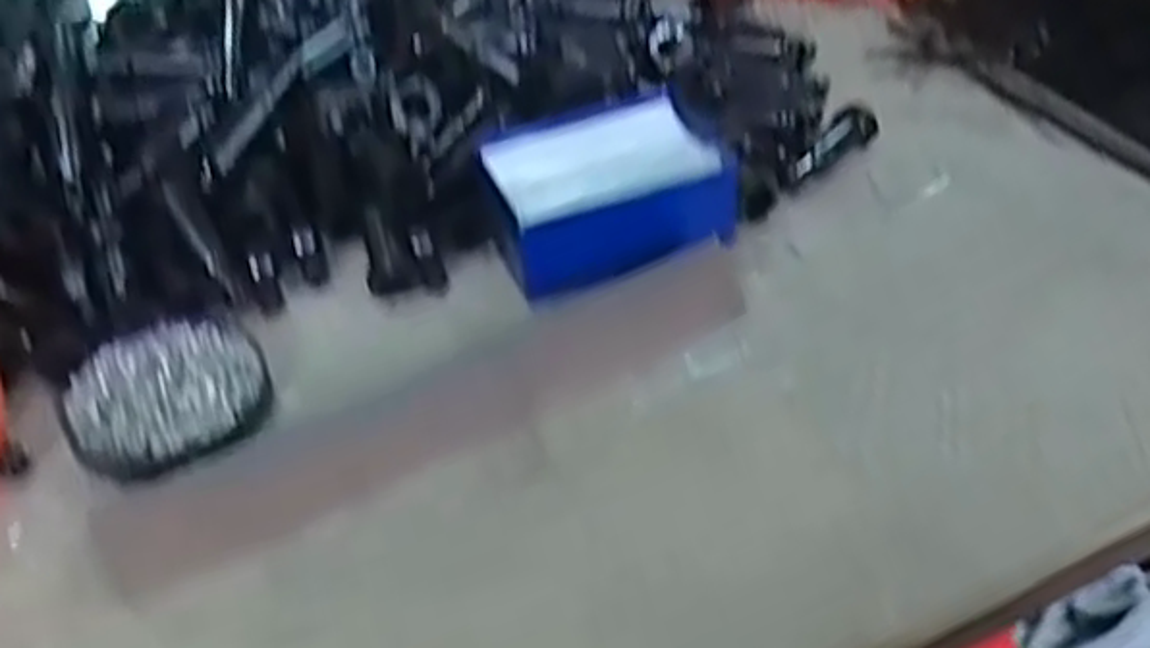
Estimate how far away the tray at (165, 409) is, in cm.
49.3
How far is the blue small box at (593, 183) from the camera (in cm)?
55.6
